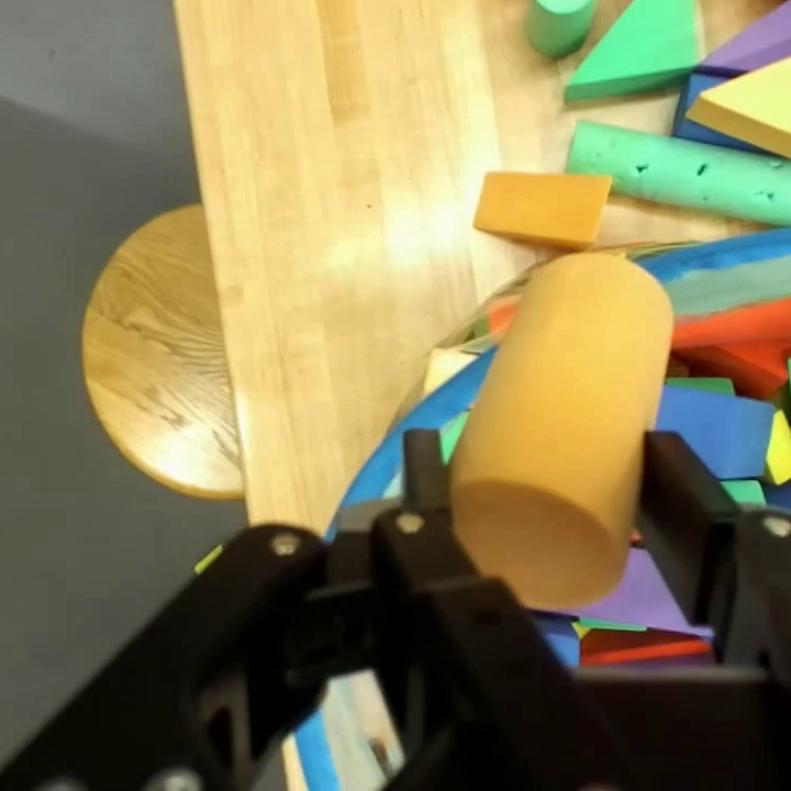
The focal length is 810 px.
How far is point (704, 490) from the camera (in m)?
0.140
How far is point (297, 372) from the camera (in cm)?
56.6
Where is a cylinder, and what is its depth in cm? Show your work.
Pixel: (548, 454)
Opposite edges: (471, 409), (641, 444)
Span in the image = √((641 - 471)² + (444 - 409)²) = 174 px
Real span ≈ 3.4 cm
Distance = focal length · real span / span in the image = 810 · 3.4 / 174 = 15.8 cm
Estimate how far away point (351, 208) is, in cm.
54.7
